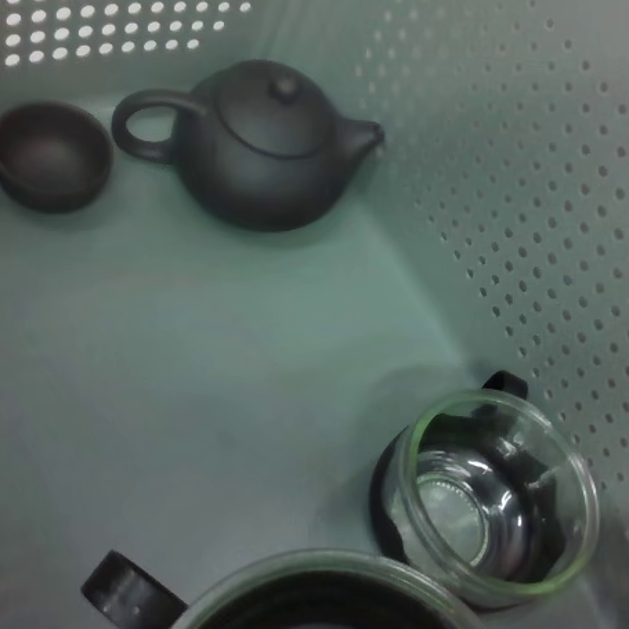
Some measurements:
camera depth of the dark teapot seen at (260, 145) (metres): 0.345
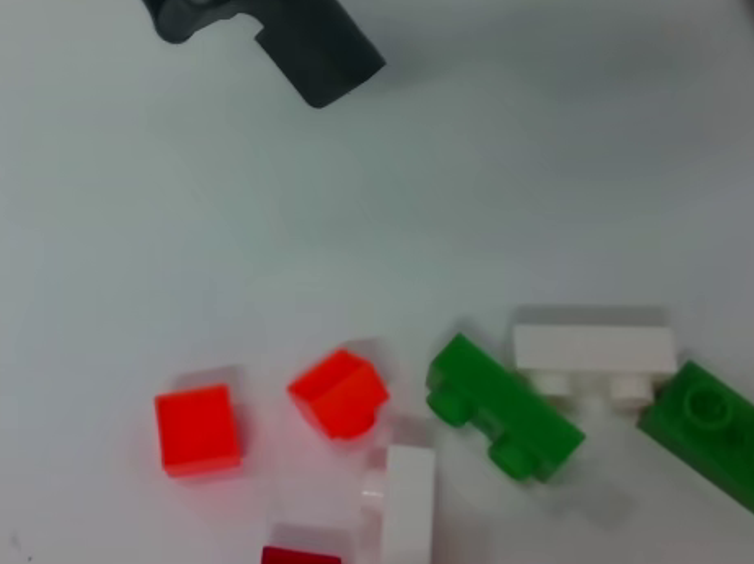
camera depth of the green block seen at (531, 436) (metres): 0.194
